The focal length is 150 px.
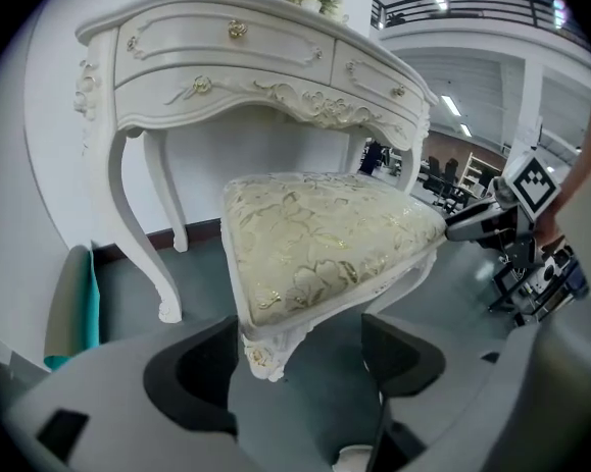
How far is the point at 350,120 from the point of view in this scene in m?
0.308

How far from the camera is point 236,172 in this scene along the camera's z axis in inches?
25.49

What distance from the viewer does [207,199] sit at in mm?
652

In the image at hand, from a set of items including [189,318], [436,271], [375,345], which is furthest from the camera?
[436,271]

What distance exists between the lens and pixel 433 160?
1.979 metres

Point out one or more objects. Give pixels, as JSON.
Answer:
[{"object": "corner leg", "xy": [268, 350]}]

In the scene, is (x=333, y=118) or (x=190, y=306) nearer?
(x=333, y=118)

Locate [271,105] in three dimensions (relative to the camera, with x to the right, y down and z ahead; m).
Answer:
(-0.049, -0.248, 0.243)

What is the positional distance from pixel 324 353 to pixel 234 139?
2.725 ft

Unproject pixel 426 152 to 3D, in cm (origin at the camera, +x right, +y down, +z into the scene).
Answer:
(459.1, -306.3, 407.7)

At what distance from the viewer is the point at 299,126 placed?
0.641 metres

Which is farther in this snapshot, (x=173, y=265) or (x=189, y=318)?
(x=173, y=265)

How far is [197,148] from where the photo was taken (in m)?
0.515

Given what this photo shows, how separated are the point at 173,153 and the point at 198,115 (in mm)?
457

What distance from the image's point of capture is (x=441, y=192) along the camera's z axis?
202.8cm

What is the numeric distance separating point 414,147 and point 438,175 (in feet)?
8.989

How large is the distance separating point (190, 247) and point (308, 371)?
721 mm

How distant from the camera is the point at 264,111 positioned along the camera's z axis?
480mm
